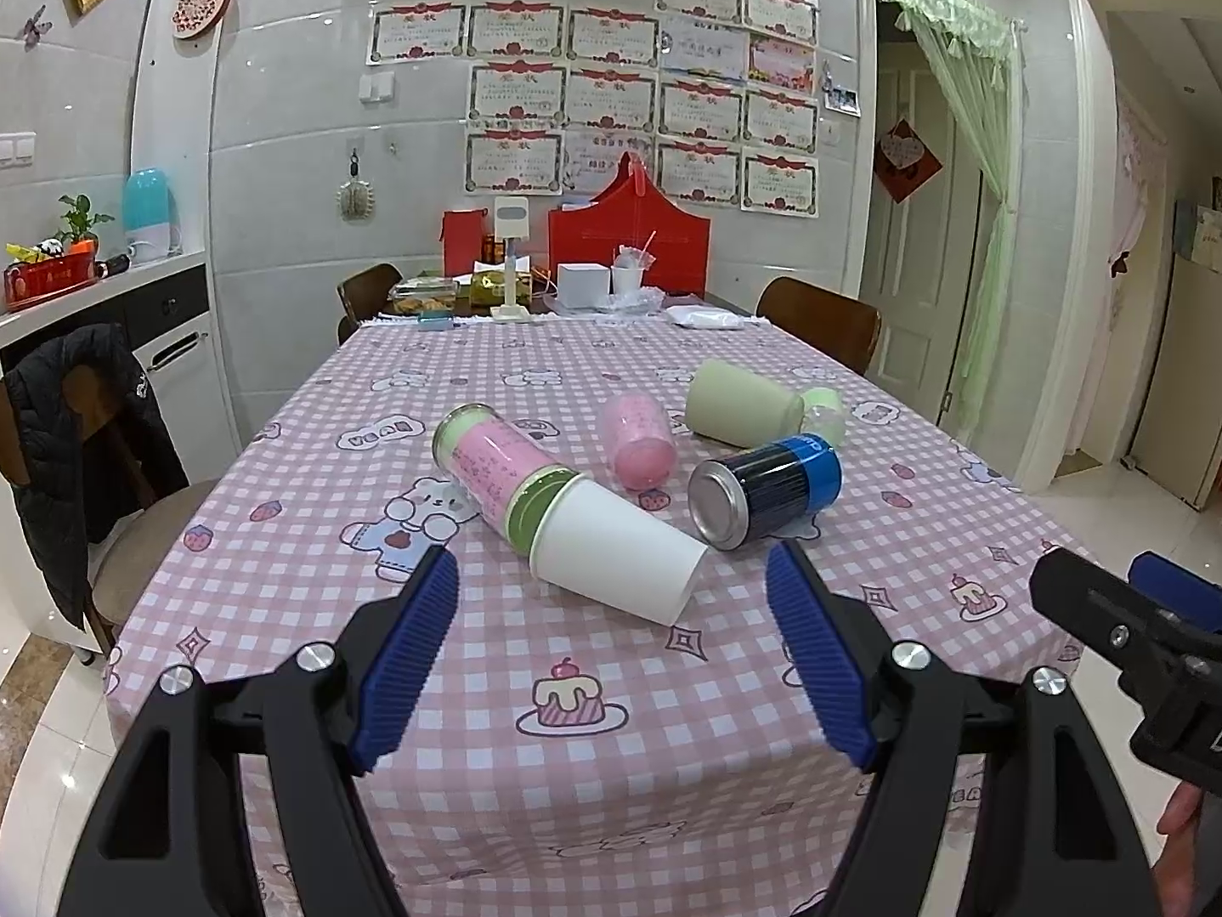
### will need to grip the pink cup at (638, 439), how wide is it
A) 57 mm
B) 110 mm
A

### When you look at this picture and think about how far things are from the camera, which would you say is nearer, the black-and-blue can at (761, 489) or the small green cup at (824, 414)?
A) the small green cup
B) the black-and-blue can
B

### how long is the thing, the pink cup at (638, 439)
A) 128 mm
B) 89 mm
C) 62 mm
B

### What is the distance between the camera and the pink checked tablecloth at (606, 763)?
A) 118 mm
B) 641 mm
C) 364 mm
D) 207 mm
D

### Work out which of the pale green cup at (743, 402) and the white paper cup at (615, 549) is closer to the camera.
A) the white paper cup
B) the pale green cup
A

